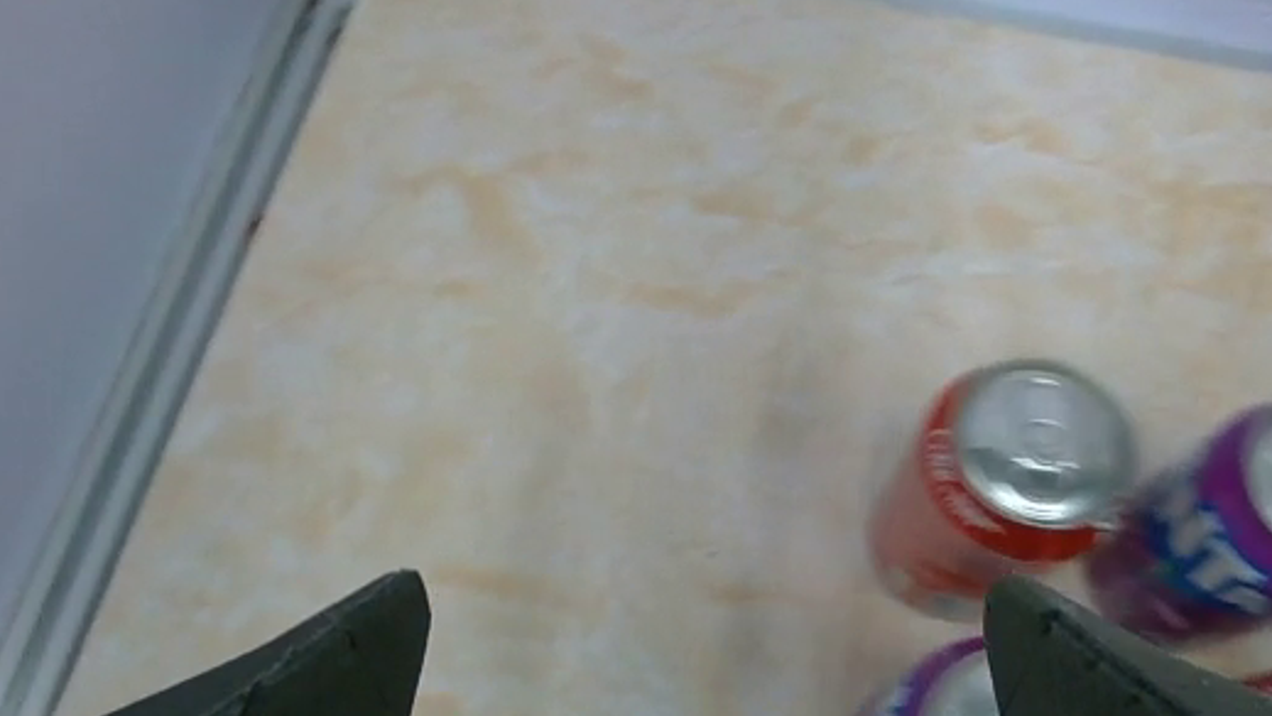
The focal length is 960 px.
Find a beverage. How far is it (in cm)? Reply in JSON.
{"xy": [1018, 462], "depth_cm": 27.7}
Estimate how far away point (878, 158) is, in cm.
45.0
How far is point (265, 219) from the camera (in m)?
0.438
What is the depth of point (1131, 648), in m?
0.109
